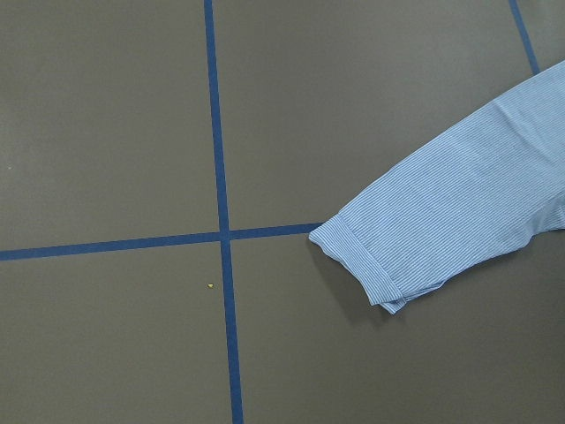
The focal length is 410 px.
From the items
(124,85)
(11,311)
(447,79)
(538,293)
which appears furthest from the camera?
(447,79)

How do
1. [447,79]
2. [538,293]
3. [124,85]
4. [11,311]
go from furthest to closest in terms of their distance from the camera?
[447,79] → [124,85] → [538,293] → [11,311]

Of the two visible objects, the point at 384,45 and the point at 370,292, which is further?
the point at 384,45

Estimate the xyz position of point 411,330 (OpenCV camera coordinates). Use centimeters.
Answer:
(13.0, 11.8, 41.5)

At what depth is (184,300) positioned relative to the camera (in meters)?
0.408

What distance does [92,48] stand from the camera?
0.481 meters

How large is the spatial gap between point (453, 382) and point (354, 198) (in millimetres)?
208

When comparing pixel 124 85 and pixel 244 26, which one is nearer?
pixel 124 85

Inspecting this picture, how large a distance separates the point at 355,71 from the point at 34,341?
44.9cm

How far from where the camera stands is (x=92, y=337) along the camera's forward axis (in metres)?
0.393

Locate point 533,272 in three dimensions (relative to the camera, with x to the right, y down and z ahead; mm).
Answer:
(269, 62, 440)

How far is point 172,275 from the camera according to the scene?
0.415 meters

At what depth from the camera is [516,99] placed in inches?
19.39

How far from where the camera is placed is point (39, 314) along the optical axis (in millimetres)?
396

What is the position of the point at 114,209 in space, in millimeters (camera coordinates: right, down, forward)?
(-176, -5, 429)

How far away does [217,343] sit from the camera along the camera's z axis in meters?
0.399

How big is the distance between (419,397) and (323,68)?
37.5 cm

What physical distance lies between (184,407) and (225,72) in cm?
36.2

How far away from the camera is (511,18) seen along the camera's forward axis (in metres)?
0.534

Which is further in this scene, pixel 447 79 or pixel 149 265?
pixel 447 79

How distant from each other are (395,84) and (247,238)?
0.259 metres

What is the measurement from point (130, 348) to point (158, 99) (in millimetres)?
270

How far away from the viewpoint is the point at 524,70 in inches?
20.18
